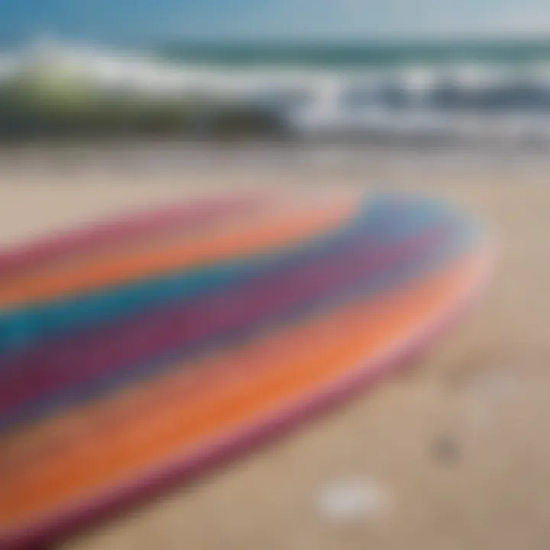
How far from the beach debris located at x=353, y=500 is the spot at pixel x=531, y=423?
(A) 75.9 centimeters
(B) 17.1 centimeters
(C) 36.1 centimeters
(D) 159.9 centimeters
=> B
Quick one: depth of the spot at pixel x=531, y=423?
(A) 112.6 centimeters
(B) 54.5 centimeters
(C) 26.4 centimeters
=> A
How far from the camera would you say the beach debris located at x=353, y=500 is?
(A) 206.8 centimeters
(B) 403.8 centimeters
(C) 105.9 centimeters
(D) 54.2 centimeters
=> C
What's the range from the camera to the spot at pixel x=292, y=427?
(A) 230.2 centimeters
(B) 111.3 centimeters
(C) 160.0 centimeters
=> B
